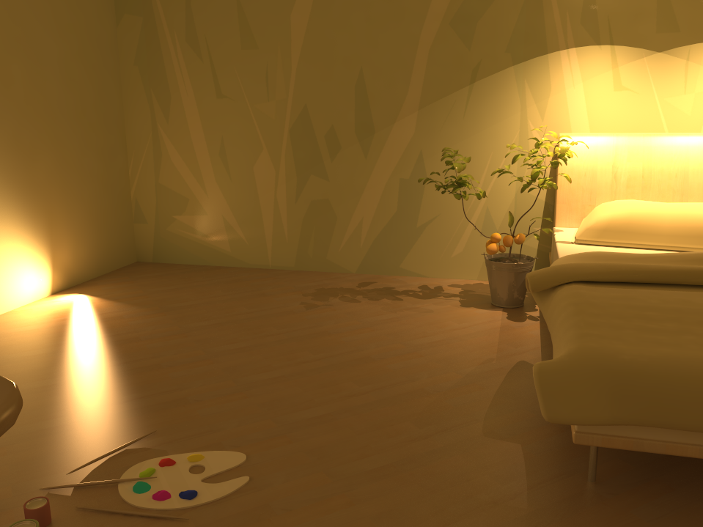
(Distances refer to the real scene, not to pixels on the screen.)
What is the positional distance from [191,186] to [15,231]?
1204mm

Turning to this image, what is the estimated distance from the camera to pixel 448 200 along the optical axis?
13.0ft

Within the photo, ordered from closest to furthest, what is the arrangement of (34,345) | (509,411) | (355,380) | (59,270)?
(509,411)
(355,380)
(34,345)
(59,270)

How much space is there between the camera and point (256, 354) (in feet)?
9.31

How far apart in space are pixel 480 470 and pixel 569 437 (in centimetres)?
38

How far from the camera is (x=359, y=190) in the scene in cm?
410

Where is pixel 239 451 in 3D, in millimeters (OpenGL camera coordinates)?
(-350, -586, -2029)

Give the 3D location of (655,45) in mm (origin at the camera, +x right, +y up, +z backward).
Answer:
(1630, 1167, -3492)

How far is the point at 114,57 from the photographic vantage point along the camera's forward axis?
427 centimetres

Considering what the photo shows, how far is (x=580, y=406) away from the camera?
1.62 metres

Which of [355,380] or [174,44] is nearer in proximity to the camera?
[355,380]

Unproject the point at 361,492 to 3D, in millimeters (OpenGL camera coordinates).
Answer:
(26, -635, -1802)

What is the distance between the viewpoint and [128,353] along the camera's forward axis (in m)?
2.86

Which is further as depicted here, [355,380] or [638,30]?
[638,30]

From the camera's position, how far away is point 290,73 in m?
4.04

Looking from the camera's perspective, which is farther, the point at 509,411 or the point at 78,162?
the point at 78,162

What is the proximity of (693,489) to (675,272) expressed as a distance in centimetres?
75

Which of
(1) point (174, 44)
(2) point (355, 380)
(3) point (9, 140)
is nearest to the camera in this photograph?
(2) point (355, 380)

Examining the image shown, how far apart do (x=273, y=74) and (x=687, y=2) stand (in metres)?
2.35

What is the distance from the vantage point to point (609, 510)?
5.63 feet

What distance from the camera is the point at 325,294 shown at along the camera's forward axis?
3.76 metres

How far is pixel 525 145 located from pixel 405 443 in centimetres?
229

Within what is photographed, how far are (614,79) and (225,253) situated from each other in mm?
2636
